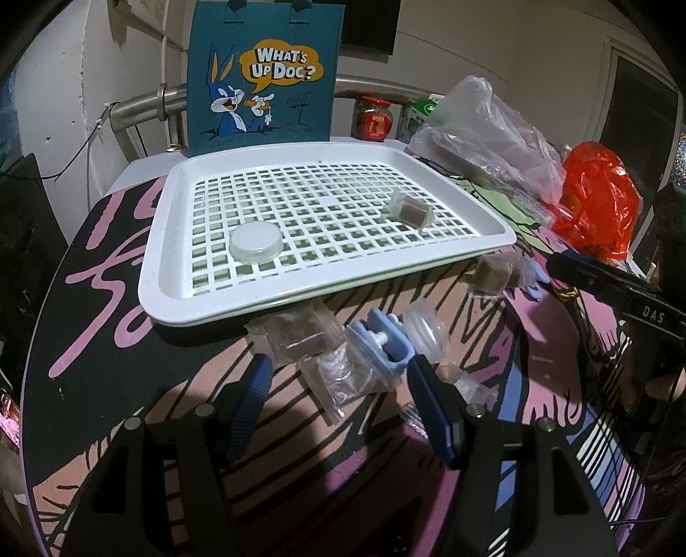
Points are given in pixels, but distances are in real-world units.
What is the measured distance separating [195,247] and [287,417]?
143 millimetres

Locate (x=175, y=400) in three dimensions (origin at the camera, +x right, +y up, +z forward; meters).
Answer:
(-0.089, -0.060, 0.113)

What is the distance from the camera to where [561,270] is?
0.133 meters

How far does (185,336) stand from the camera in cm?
14.1

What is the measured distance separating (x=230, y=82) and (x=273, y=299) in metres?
0.410

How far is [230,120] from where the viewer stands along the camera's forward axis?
346 mm

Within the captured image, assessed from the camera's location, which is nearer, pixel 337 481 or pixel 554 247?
pixel 337 481

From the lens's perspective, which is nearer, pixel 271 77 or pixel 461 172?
pixel 271 77

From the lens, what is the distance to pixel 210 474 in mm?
47

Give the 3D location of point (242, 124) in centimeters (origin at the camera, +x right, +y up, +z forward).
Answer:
(-16.6, 28.0, 36.1)

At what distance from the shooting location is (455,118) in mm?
385

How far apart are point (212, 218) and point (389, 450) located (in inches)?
8.77

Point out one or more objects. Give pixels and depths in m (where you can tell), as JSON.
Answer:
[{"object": "crumpled clear bag", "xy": [343, 377]}, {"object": "white slotted tray", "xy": [172, 274], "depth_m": 0.147}, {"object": "clear box", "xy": [300, 334]}, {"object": "teal cartoon tote bag", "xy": [262, 73], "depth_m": 0.313}, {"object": "round clear lidded pot", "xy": [256, 242]}, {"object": "blue clip", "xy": [384, 341], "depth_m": 0.140}]

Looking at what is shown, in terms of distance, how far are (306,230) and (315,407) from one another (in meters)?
0.140

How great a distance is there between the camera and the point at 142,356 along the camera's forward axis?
0.125 m

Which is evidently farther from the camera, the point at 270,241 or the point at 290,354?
the point at 270,241

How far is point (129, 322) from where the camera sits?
138mm

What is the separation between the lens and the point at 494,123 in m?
0.325
